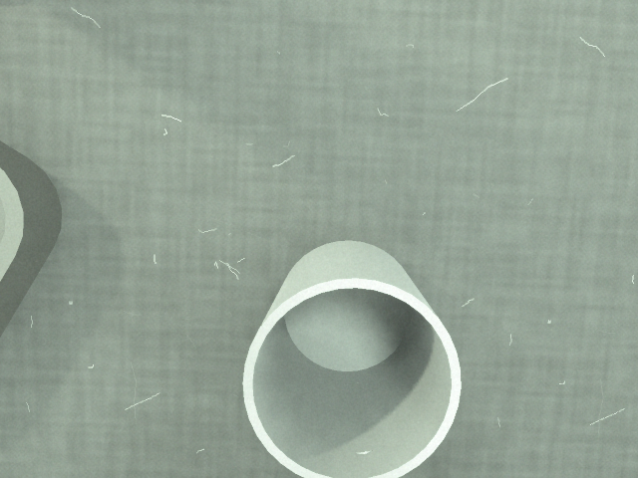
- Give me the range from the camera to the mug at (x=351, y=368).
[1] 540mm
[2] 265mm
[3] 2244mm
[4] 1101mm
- [2]
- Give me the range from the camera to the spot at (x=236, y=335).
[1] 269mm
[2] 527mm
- [1]
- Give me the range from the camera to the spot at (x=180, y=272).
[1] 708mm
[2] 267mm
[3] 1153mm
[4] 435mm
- [2]
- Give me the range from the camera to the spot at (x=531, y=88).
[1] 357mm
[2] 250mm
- [2]
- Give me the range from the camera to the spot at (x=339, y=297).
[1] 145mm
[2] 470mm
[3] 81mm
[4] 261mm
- [4]
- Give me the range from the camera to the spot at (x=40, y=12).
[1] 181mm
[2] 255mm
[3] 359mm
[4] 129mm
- [2]
